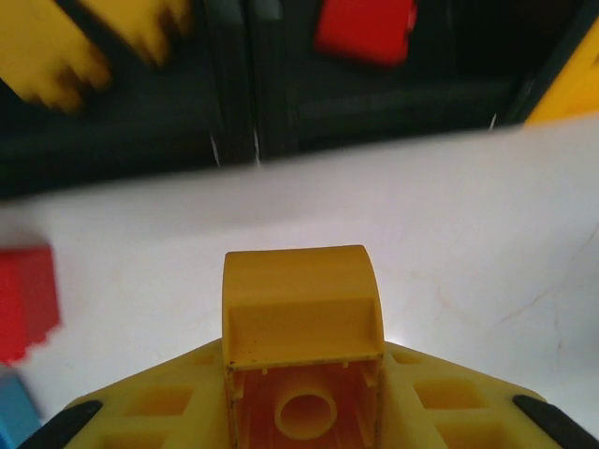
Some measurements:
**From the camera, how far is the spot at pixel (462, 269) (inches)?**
8.0 in

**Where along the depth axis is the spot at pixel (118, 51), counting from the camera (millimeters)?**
161 mm

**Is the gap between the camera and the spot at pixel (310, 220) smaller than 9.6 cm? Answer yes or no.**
no

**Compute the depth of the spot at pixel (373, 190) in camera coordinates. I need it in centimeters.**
19.0 cm

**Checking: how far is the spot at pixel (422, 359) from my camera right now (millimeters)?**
79 mm

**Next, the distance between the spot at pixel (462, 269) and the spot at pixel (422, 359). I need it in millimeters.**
140 mm

